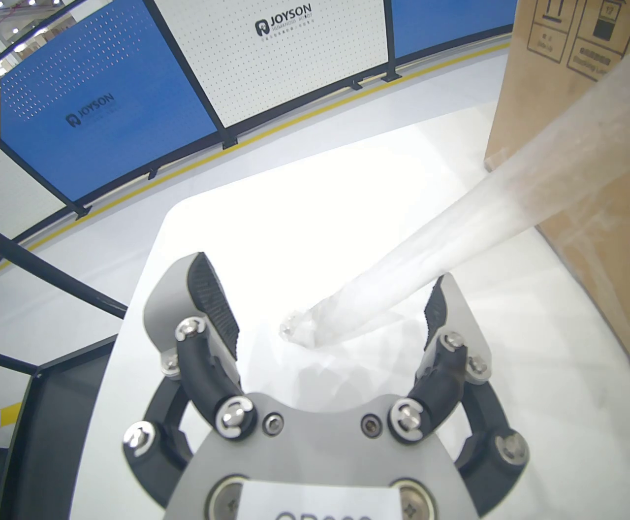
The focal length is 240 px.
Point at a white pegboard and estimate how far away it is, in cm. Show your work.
Location: (248, 73)
Edge pixels: (189, 63), (383, 63)
Size in pixels = 383 - 189 = 194 px
Physical size ≈ 145.7 cm
Distance from the camera = focal length · physical size / size in pixels = 240 · 145.7 / 194 = 180.2 cm
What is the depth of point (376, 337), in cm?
16.5
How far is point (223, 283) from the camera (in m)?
0.231
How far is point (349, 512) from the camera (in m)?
0.047
